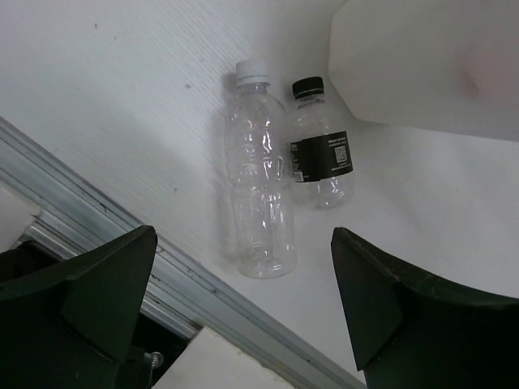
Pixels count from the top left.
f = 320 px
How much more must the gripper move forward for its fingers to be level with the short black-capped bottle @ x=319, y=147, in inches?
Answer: ~6.0 inches
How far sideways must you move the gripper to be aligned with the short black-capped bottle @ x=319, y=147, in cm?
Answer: right by 6.9 centimeters
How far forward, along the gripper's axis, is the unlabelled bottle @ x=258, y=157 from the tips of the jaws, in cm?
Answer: ~14.3 centimeters
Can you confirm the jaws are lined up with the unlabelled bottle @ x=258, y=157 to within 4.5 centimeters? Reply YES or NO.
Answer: NO
